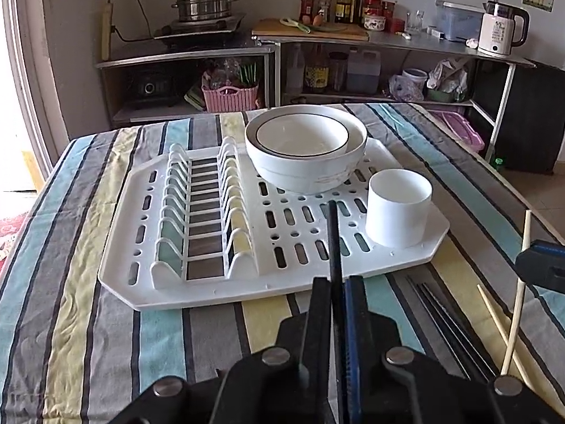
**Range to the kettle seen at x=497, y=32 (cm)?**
approximately 122.8 cm

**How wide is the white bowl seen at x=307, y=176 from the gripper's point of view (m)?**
approximately 0.138 m

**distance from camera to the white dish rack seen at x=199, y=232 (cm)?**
approximately 38.1 cm

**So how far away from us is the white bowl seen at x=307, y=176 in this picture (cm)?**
approximately 39.4 cm

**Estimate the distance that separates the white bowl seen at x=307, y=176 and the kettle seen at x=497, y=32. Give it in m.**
approximately 1.276 m

